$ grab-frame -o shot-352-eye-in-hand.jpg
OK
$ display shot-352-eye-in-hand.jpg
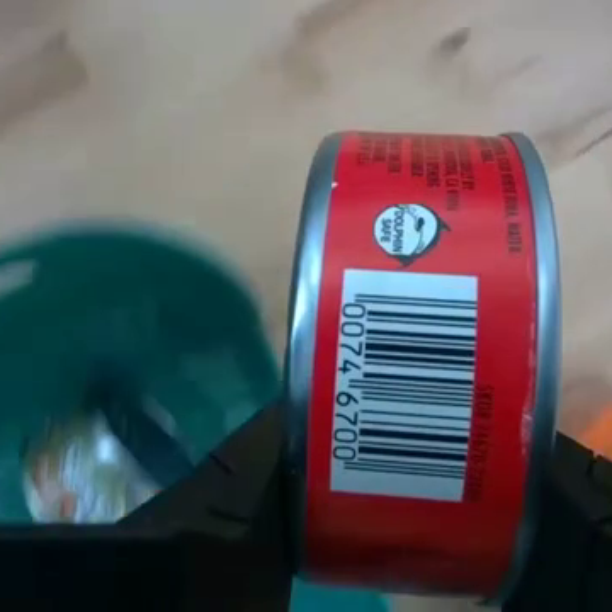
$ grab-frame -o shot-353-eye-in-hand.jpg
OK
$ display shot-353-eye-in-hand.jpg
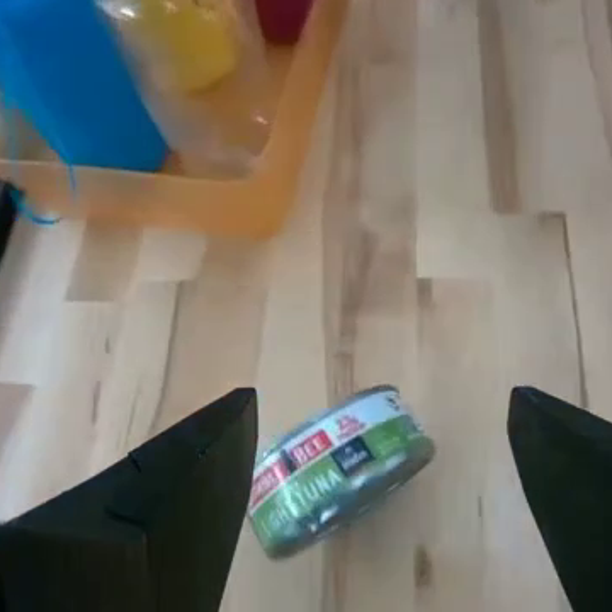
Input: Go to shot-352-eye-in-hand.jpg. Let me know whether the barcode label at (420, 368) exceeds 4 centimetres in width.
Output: no
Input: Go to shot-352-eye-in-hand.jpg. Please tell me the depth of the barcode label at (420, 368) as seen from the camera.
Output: 6.7 centimetres
